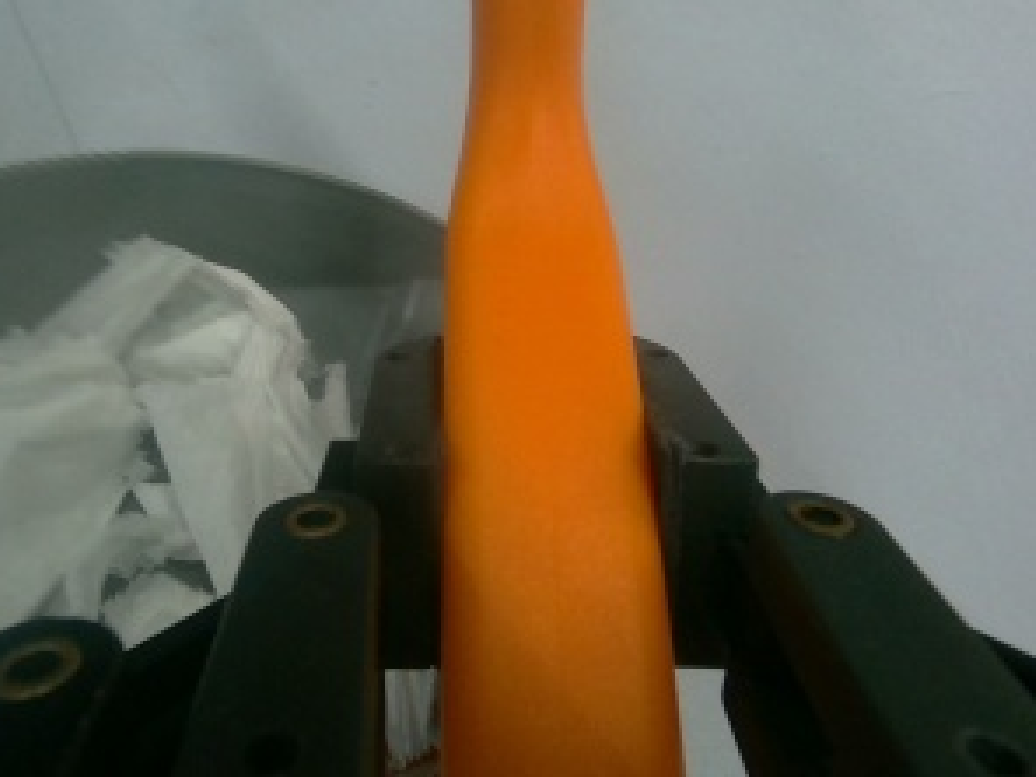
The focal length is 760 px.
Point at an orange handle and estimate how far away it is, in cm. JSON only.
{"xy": [561, 680], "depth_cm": 6.9}
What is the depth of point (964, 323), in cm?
17.6
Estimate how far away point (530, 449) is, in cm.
8.3
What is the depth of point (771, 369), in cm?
17.1
